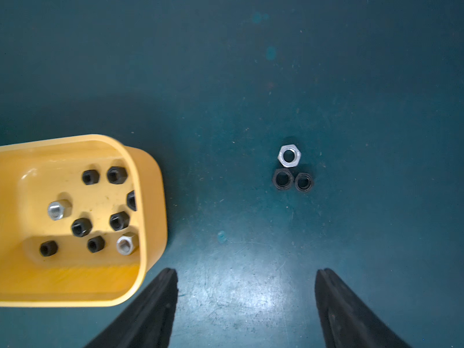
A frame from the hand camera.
If the image were rotated by two quarter turns, would the larger silver nut near 127,243 sit on the right or left?
Answer: right
If the goal is to get the larger silver nut near 127,243 farther from the photo's vertical midline, should I tap its right or left side?
Answer: right
